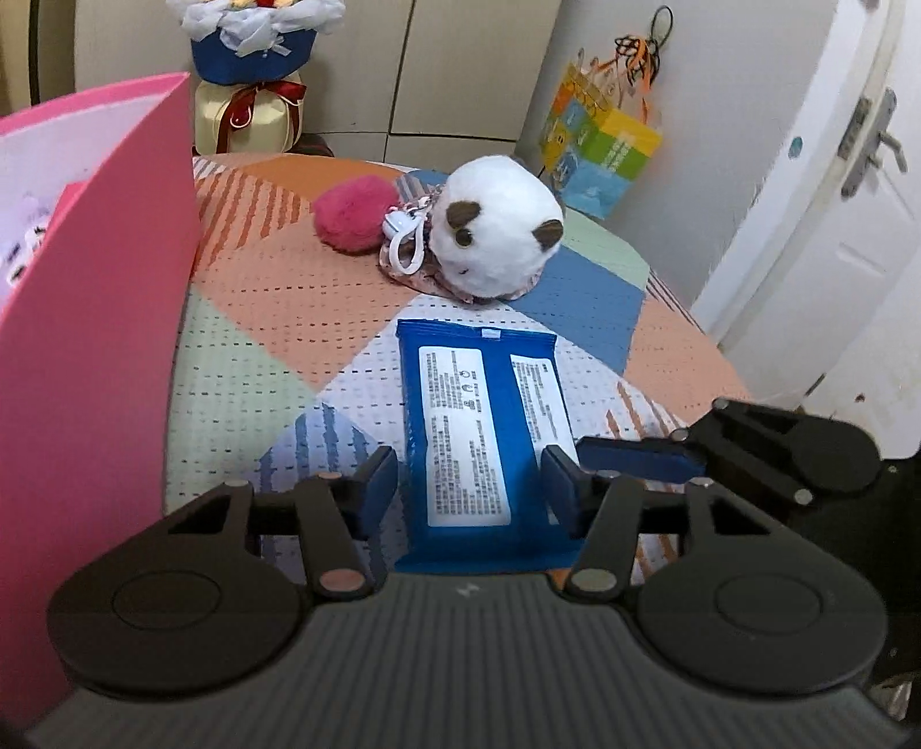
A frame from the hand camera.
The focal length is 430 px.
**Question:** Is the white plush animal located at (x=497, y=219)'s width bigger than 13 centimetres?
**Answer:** no

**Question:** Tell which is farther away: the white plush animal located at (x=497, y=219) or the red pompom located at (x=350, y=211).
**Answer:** red pompom

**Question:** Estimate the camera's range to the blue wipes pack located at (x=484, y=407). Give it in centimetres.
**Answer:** 17.9

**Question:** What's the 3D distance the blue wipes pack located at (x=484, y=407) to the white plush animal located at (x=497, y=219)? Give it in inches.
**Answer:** 3.4

